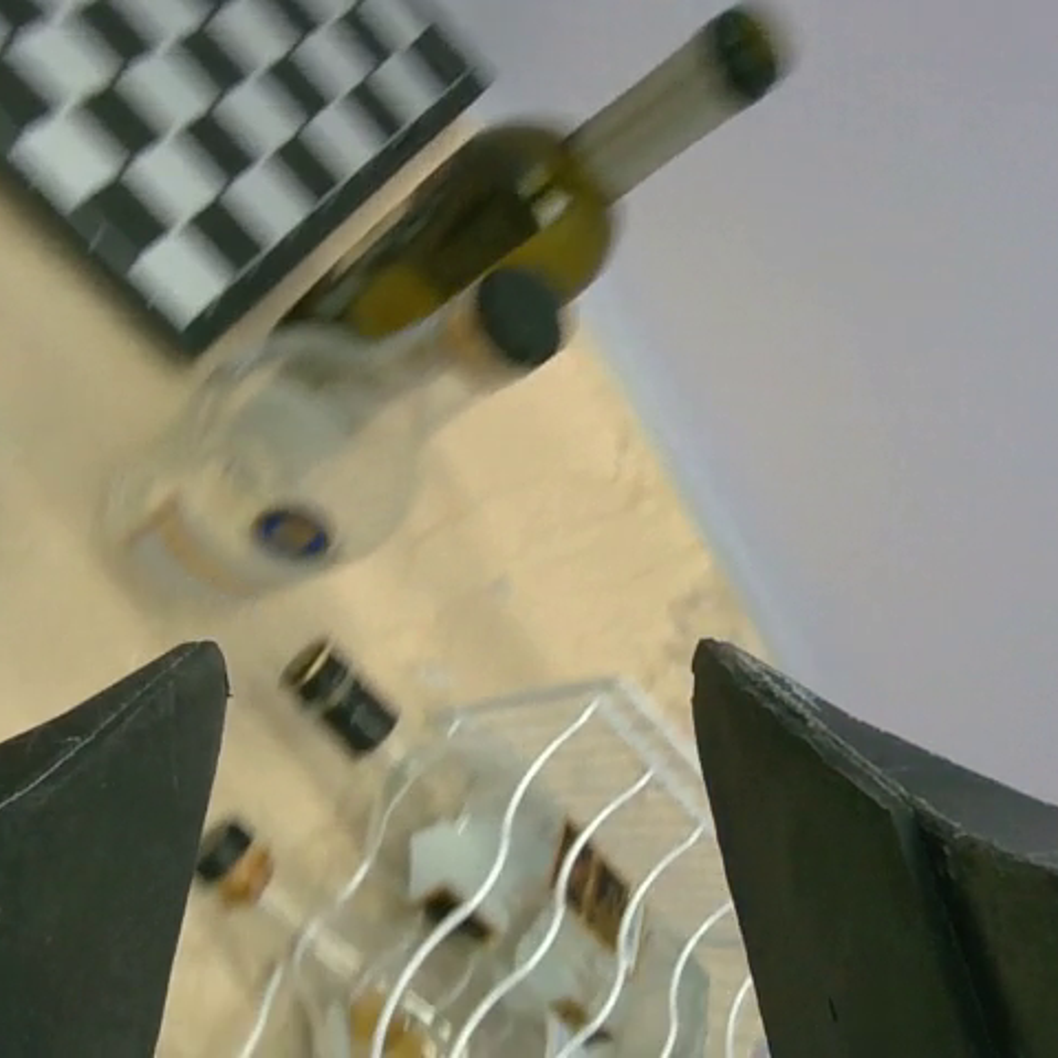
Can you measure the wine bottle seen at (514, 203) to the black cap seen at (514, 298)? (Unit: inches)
About 4.3 in
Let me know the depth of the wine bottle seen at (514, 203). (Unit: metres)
About 0.353 m
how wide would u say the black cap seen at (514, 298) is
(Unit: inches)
About 0.9 in
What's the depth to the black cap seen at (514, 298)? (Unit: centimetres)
About 26.2 cm
